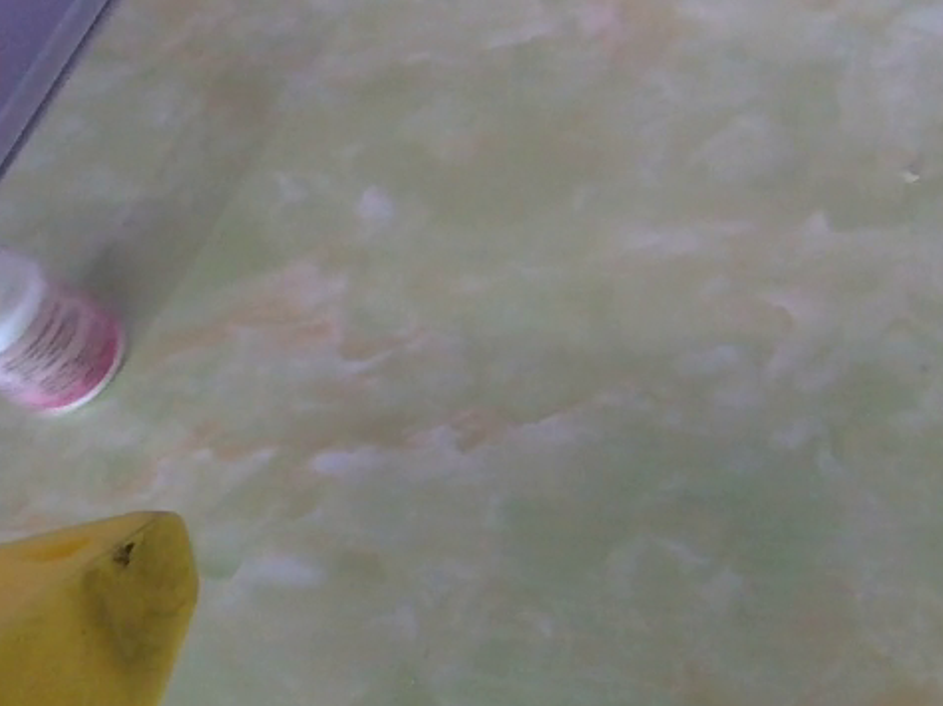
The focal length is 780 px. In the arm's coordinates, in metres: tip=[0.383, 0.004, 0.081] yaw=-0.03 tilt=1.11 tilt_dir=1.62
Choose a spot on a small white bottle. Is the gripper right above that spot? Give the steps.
Small white bottle: pixel (24, 333)
Where the gripper would land: (636, 609)
Offset right in the picture ≈ -0.136 m
Offset up in the picture ≈ 0.056 m
Picture right, in the arm's axes = (cos(yaw), sin(yaw)) = (cos(-0.03), sin(-0.03)) = (1.000, -0.030)
Picture up, in the arm's axes = (-sin(yaw), cos(yaw)) = (0.030, 1.000)
Move = offset right * picture right + offset up * picture up = -0.136 * (1.000, -0.030) + 0.056 * (0.030, 1.000) = (-0.134, 0.060) m
Goal = tip + move = (0.383, 0.004) + (-0.134, 0.060) = (0.249, 0.064) m
Distance to move = sqrt((-0.134)^2 + 0.060^2) = 0.147 m
Lined up (within 0.02 m)? 0.147 >= 0.02, so no
